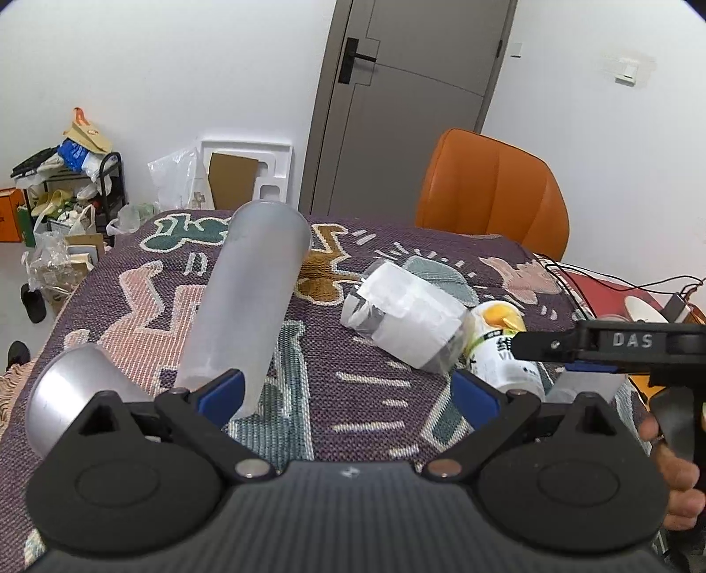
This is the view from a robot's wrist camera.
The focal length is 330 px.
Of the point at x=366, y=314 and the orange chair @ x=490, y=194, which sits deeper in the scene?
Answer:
The orange chair @ x=490, y=194
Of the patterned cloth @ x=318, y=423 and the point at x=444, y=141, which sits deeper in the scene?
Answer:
The point at x=444, y=141
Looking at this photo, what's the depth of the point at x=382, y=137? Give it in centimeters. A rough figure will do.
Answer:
148 centimeters
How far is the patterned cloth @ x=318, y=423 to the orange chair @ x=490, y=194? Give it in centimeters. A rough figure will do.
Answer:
72 centimeters
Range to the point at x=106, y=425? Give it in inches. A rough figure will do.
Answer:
3 inches
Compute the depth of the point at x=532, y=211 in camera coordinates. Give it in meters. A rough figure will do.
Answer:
0.75 meters
